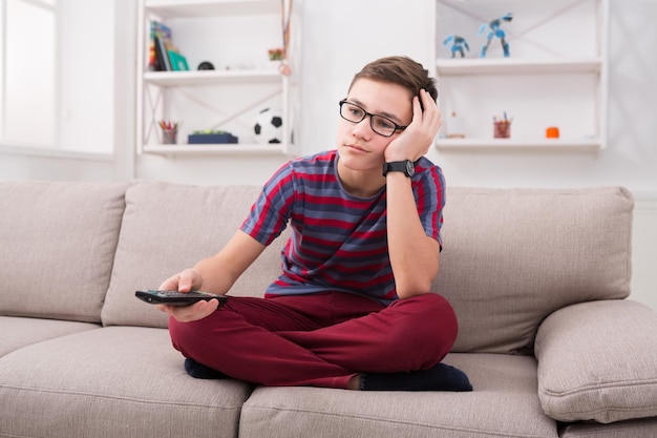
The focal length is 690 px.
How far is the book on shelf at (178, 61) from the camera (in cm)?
329.9
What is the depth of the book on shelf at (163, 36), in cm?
327.0
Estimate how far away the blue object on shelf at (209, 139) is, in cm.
321.9
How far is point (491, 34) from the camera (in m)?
2.91
